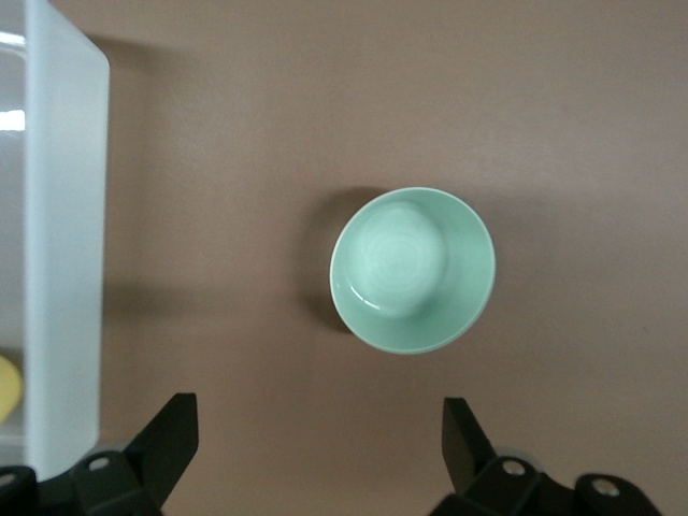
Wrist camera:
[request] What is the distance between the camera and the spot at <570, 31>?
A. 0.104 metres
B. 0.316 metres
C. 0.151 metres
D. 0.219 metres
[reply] B
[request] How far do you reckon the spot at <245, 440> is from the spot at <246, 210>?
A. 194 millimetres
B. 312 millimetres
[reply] A
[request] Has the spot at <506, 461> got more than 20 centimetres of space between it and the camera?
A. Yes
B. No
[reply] B
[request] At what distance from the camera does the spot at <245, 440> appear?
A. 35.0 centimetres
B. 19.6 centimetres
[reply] A
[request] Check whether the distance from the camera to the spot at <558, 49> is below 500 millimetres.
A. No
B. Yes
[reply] B
